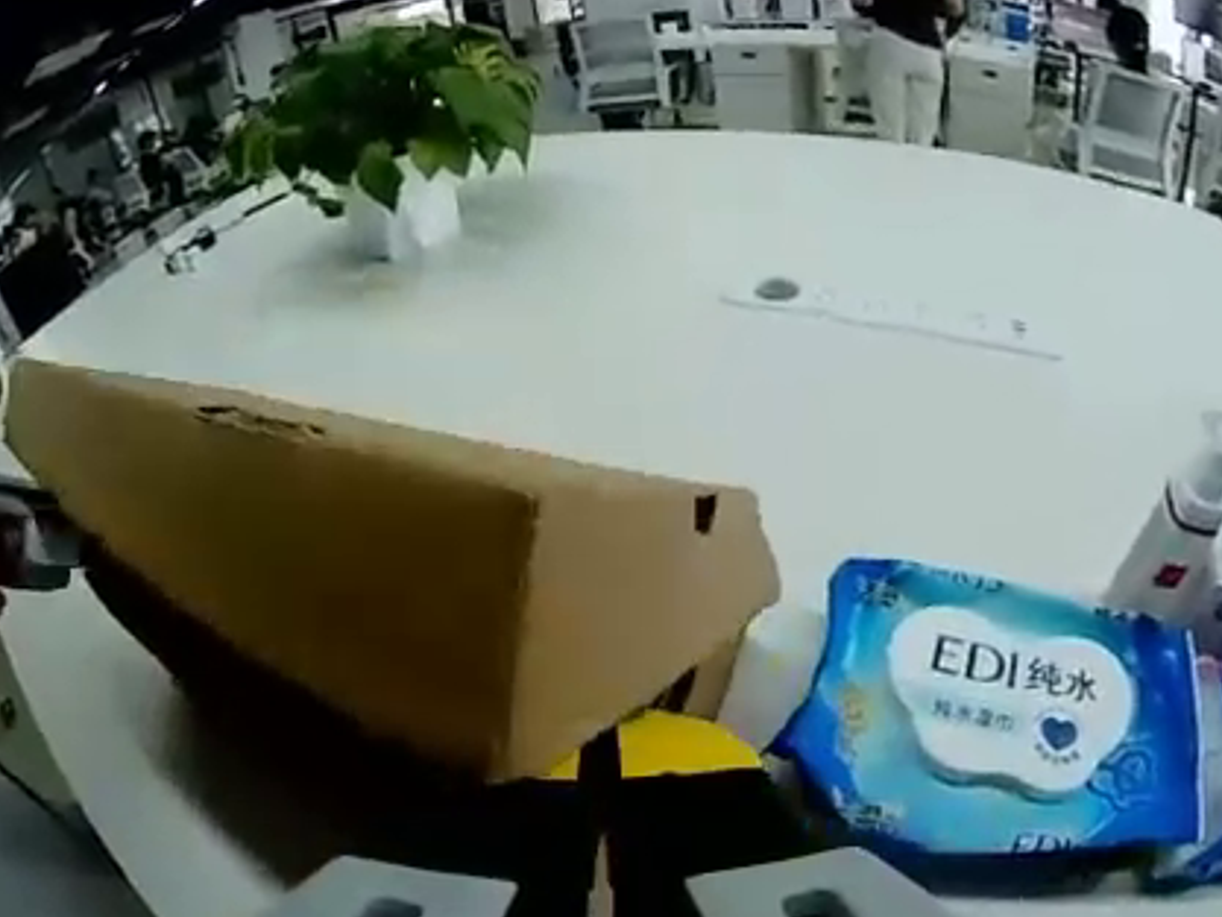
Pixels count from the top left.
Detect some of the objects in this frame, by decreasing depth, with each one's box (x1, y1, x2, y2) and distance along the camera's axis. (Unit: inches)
white office chair: [167, 146, 214, 199], 178.8 in
white office chair: [571, 18, 671, 117], 111.1 in
green potted plant: [229, 23, 539, 258], 22.0 in
white power strip: [724, 278, 1064, 360], 16.5 in
blue wet wipes pack: [777, 560, 1201, 858], 7.0 in

